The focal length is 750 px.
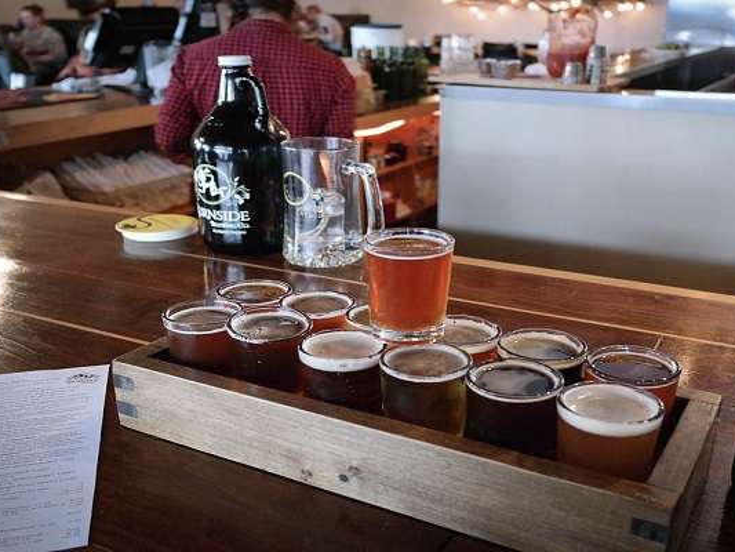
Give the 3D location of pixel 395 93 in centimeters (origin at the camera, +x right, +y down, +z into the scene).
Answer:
(16, -105, 433)

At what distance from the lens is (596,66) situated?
101 inches

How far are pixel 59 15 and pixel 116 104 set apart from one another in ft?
21.9

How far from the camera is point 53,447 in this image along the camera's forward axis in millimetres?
839

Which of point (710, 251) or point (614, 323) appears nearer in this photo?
point (614, 323)

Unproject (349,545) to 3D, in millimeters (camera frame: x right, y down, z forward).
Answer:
(-16, 238, 668)

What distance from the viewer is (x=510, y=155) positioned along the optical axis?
2830 mm

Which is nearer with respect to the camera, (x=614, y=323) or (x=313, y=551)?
(x=313, y=551)

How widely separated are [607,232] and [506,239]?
0.40 metres

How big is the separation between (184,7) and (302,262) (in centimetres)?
290

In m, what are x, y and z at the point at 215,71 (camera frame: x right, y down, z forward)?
(-0.52, -0.70, 2.61)

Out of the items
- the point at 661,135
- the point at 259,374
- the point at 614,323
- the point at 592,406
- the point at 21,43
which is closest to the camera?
the point at 592,406

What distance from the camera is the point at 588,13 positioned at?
2.64 meters

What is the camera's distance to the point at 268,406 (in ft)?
2.42

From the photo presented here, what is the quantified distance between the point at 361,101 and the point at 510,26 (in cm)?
669

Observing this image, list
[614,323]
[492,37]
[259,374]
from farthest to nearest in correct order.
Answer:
[492,37] > [614,323] > [259,374]

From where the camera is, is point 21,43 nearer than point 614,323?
No

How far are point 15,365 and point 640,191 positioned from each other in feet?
7.08

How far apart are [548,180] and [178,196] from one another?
1577 millimetres

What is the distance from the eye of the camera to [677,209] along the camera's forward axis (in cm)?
255

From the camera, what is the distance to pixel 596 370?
2.35 feet

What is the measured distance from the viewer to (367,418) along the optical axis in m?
0.70

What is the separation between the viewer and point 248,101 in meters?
1.32
